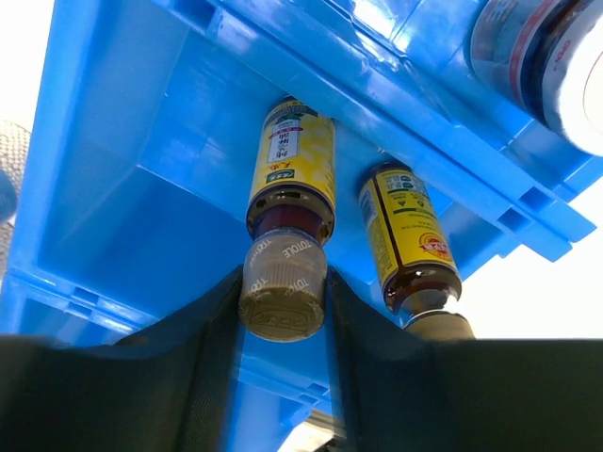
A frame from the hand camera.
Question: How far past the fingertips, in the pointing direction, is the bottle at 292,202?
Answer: About 17 millimetres.

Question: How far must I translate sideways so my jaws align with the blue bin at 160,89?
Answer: Just about 76 millimetres left.

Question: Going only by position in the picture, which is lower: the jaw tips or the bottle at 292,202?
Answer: The jaw tips are lower in the picture.

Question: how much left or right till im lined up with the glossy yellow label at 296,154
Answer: 4 millimetres right or so.

